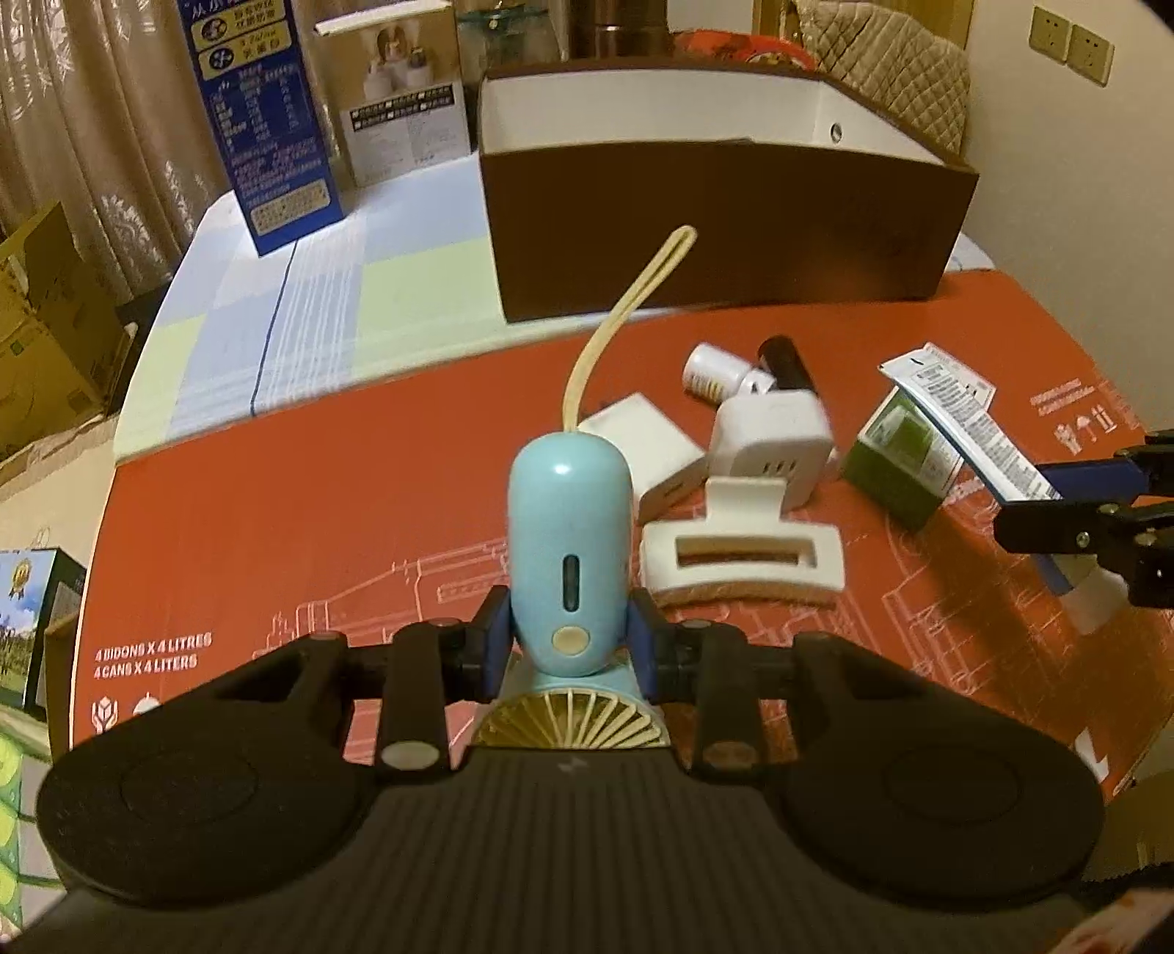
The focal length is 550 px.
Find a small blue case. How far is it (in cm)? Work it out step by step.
Position in the image: (569, 481)
Edges: (569, 432), (569, 676)
Size in the image = 676 - 432 = 244 px
True size ≈ 6.2 cm
Distance = focal length × true size / size in the image = 550 × 6.2 / 244 = 14.0 cm
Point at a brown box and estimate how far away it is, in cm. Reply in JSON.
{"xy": [808, 194], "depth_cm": 28.0}
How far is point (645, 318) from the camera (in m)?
0.347
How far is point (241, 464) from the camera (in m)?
0.288
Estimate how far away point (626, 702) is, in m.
0.126
